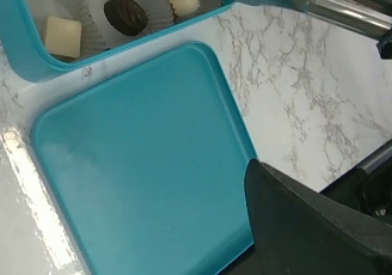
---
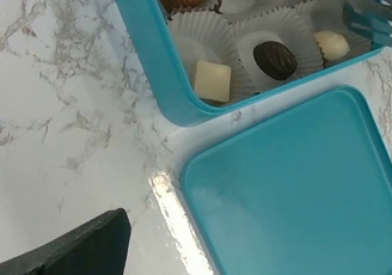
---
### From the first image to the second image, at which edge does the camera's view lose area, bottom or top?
bottom

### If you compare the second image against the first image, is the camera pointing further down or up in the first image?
down

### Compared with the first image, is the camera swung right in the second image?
no

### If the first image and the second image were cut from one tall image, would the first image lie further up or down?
down

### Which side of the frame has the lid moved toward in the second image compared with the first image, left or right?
right

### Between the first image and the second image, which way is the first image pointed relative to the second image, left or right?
right

